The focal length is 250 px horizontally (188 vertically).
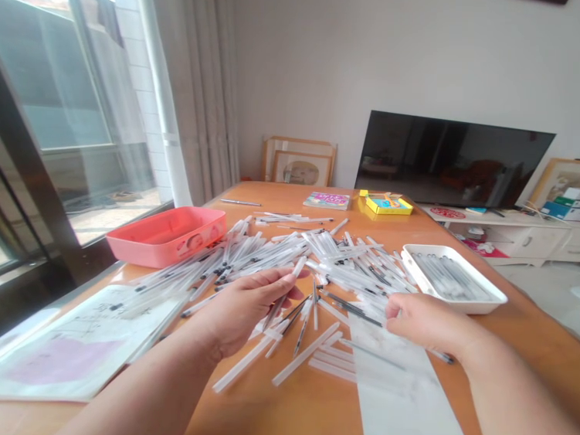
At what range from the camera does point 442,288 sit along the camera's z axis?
1.264 feet

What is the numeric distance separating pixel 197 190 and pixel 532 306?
128.2 cm

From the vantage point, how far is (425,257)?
49.3 cm

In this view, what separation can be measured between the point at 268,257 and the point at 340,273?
0.16 meters

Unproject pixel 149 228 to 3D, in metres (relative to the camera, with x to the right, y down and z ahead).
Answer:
(-0.307, 0.031, 0.640)

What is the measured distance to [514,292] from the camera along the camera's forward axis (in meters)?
0.44

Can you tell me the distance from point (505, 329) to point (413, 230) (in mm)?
434

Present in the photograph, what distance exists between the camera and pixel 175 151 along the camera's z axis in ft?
3.81

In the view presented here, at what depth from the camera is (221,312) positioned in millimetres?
268

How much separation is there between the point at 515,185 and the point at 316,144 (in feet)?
7.77

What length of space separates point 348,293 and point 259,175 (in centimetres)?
164.1

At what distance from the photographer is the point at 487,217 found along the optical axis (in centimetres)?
162.7

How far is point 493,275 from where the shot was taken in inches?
19.51

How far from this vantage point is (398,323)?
0.995ft

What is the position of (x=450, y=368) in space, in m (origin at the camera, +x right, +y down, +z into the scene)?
(0.210, 0.264, 0.296)

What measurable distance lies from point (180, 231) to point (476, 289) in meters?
0.69

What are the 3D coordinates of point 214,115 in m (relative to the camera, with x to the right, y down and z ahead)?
(-0.314, -0.589, 1.140)

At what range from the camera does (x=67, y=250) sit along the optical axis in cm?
97.8
